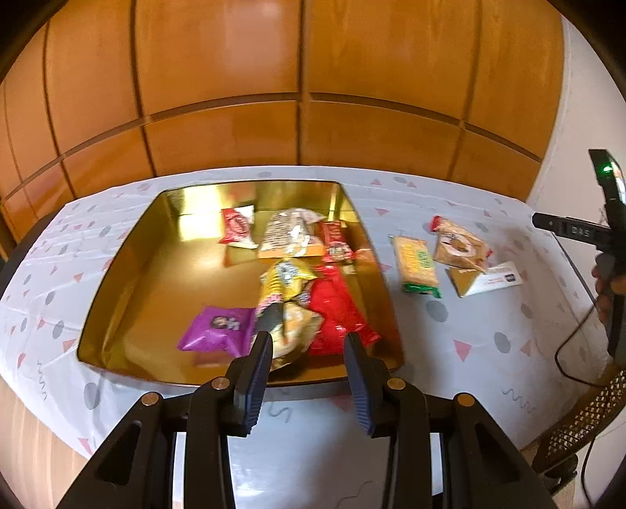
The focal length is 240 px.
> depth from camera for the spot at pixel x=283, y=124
445 mm
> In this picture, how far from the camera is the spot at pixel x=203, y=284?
257 mm
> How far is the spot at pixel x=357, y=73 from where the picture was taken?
357 mm
